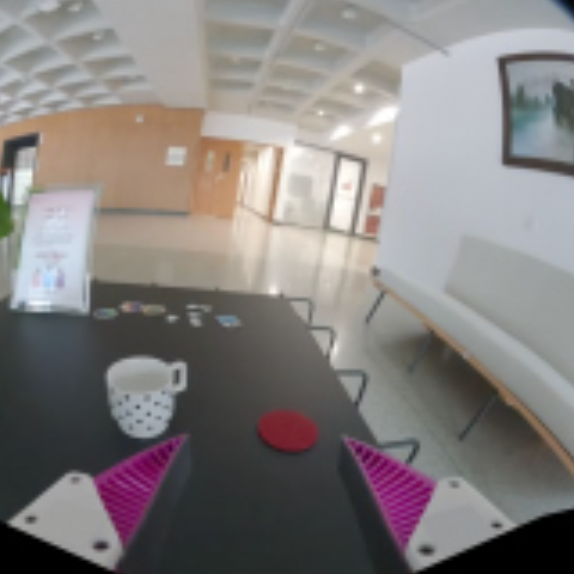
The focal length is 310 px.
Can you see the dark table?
Yes.
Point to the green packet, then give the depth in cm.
The camera can't see the green packet from here.
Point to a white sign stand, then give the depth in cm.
(52, 252), 62.8 cm
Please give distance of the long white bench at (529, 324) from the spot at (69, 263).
approx 200.4 cm
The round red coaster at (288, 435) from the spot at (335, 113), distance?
Estimated: 740.1 cm.
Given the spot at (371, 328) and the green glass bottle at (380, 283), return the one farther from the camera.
I'd need a view that shows the green glass bottle, and this one doesn't.
